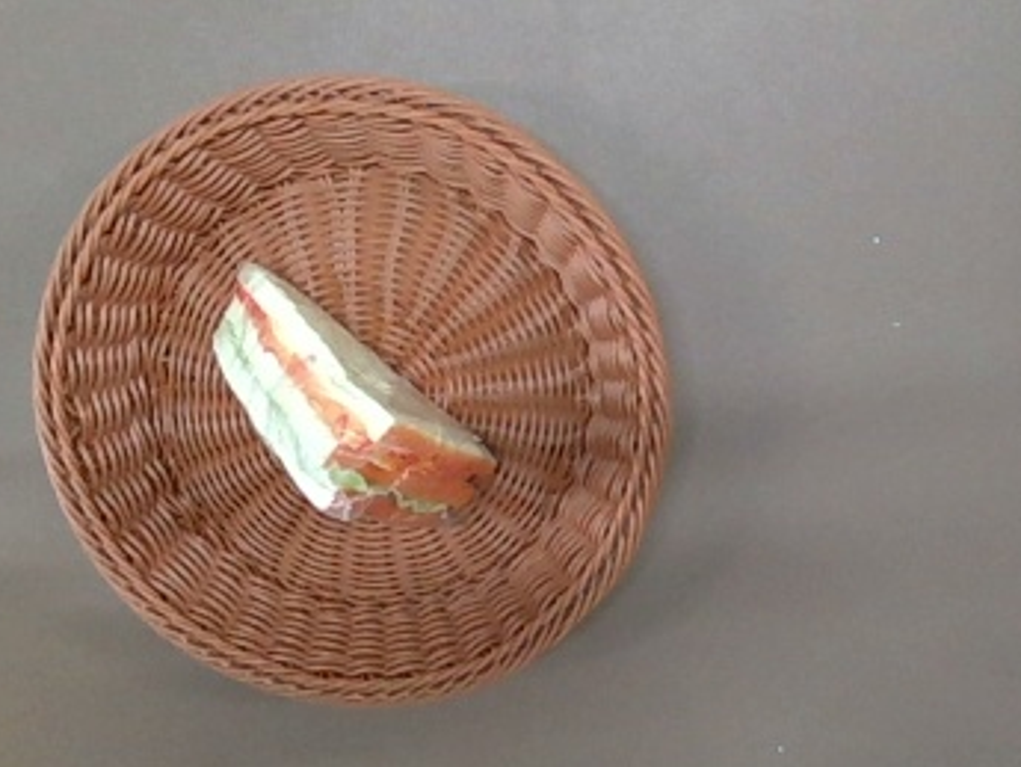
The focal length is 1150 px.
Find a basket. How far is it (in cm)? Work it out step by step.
Pixel: (152, 564)
Edges: (34, 390), (670, 390)
Size in pixels = 670 - 34 = 636 px
Physical size ≈ 29.1 cm
Distance = focal length * physical size / size in pixels = 1150 * 29.1 / 636 = 52.6 cm
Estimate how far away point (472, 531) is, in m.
0.585
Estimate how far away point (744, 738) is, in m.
0.626
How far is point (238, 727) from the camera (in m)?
0.627
